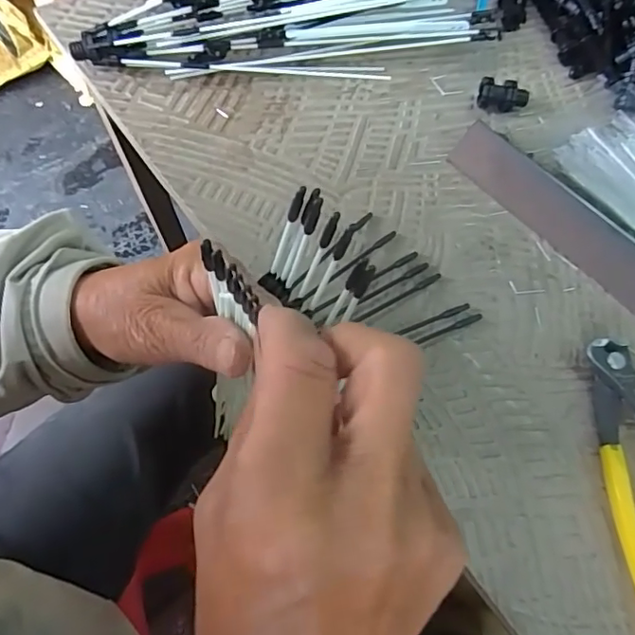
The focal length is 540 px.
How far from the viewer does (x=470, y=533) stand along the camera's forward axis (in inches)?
11.06

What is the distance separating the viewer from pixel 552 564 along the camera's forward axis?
0.277 meters

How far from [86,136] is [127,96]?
1.202 meters

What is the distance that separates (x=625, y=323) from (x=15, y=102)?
1.655 metres

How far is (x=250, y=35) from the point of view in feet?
1.315

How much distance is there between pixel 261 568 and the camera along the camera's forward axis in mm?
125

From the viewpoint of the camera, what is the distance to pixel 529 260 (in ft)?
1.159

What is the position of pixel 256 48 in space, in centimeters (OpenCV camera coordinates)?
(-4.5, -20.5, 40.5)

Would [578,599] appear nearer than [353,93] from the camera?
Yes

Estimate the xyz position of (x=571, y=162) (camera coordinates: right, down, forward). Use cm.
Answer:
(19.0, -11.6, 38.5)

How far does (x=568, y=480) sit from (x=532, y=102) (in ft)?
0.965

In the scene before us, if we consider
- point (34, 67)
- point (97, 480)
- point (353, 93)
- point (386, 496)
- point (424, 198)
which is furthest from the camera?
point (34, 67)

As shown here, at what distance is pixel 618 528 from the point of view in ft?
0.929

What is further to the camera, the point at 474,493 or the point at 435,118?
the point at 435,118

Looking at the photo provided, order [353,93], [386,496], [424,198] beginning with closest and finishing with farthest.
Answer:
[386,496]
[424,198]
[353,93]

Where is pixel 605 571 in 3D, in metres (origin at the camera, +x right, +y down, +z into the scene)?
(0.149, 0.130, 0.277)

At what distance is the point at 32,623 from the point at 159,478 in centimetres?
14.9

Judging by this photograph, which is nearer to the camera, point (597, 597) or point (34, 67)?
point (597, 597)

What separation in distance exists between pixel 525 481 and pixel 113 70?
1.312 ft

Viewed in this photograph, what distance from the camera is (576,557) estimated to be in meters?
0.278

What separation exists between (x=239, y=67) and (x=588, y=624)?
416mm

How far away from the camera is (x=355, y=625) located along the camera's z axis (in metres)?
0.135

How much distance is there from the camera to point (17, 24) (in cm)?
134.1
